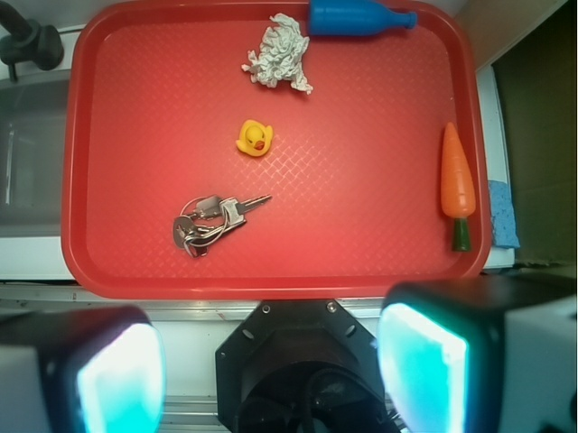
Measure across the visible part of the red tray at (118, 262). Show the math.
Real size ≈ 40.5 cm
Opposite edges: (65, 150), (483, 150)
Apparent size = 483 − 65 = 418 px
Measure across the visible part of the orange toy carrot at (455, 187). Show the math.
Real size ≈ 2.9 cm
Opposite edges: (440, 187), (473, 187)
Apparent size = 473 − 440 = 33 px
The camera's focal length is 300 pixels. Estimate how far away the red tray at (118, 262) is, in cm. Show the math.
Distance from the camera = focal length × real size / apparent size = 300 × 40.5 / 418 = 29.1 cm
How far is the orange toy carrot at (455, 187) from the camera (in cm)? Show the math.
Distance from the camera = focal length × real size / apparent size = 300 × 2.9 / 33 = 26.4 cm
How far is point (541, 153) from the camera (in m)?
0.263
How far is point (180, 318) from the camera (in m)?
0.280
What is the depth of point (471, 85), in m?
0.285
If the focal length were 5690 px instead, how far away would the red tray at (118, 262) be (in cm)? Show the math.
Distance from the camera = focal length × real size / apparent size = 5690 × 40.5 / 418 = 551.3 cm
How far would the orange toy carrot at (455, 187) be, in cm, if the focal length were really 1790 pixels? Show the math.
Distance from the camera = focal length × real size / apparent size = 1790 × 2.9 / 33 = 157.3 cm
